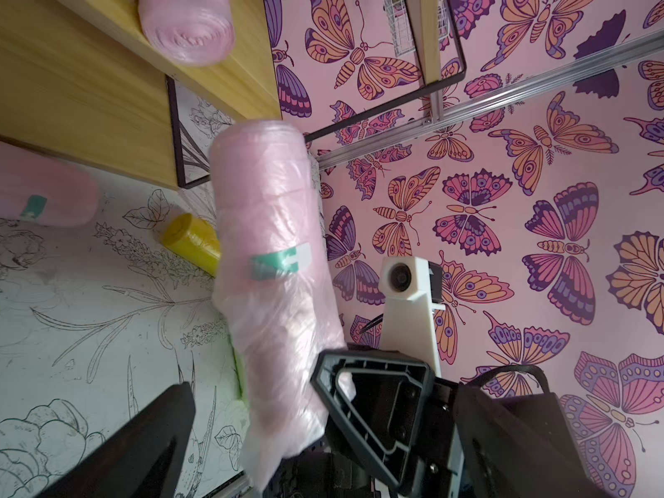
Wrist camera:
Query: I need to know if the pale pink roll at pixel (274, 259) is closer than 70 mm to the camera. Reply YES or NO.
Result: NO
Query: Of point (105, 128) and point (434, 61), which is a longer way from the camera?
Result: point (105, 128)
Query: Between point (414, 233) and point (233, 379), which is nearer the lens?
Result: point (233, 379)
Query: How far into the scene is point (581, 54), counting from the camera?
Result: 740 mm
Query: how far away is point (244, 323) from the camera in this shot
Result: 121 mm
